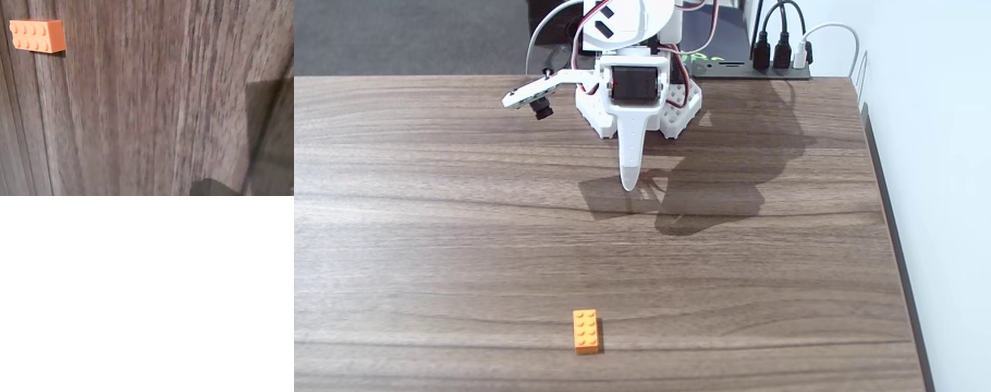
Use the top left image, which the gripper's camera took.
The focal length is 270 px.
narrower than 0.3 inches, the lego block seen at (x=38, y=35)? True or false? false
Could you estimate how far the lego block seen at (x=38, y=35) is from the camera in inches? 6.0
